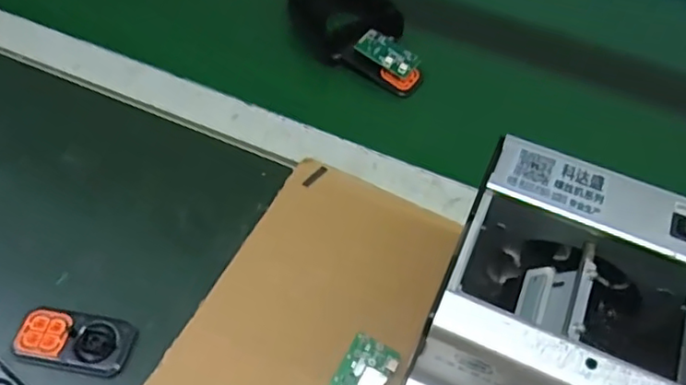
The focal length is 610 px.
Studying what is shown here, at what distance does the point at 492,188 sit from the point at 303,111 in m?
0.57

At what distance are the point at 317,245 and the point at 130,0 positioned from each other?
42.9cm

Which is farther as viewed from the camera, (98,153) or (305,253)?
(98,153)

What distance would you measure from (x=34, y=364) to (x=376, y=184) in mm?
272

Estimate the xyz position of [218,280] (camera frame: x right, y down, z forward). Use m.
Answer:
(-0.087, 0.062, 0.429)

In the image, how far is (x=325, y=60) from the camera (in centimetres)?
57.3

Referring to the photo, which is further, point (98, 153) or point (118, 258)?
point (98, 153)

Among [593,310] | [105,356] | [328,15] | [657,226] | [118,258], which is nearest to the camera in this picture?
[657,226]

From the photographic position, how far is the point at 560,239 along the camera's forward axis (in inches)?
12.88

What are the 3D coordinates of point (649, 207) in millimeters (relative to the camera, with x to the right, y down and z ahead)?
(153, 8, 304)

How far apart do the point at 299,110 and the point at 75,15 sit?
30.3 cm

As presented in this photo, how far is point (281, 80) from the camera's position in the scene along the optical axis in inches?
31.82

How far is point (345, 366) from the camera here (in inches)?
15.52

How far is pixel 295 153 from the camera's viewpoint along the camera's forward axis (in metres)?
0.50

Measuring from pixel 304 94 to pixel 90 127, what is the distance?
364 millimetres

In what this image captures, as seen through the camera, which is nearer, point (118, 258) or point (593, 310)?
point (593, 310)

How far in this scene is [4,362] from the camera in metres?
0.39

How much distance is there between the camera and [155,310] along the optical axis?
417 millimetres

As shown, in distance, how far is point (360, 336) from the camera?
404 millimetres

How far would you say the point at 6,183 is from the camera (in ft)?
1.61

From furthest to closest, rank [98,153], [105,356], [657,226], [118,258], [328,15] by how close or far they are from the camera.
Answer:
[328,15]
[98,153]
[118,258]
[105,356]
[657,226]

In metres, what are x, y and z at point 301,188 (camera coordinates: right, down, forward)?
(-0.033, -0.003, 0.477)
